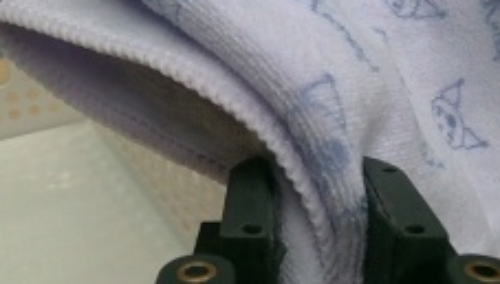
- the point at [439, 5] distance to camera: 17.1 centimetres
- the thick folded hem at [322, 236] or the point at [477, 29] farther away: the point at [477, 29]
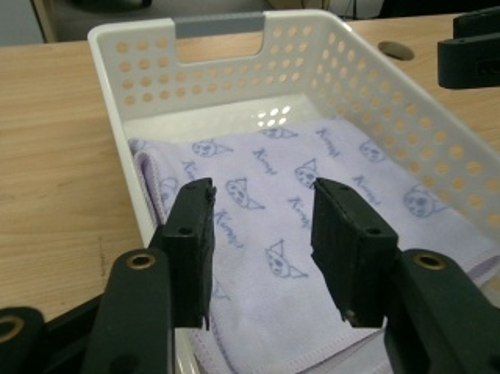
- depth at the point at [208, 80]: 30.1 centimetres
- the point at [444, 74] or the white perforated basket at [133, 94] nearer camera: the point at [444, 74]
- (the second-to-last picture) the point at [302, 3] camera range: 10.0 centimetres
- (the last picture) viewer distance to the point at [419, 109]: 24.6 centimetres
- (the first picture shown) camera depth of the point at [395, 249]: 7.5 centimetres
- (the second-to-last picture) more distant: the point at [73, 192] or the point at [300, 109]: the point at [73, 192]
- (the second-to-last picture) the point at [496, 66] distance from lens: 17.5 centimetres
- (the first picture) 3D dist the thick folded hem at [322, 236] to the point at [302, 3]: 4.8 centimetres
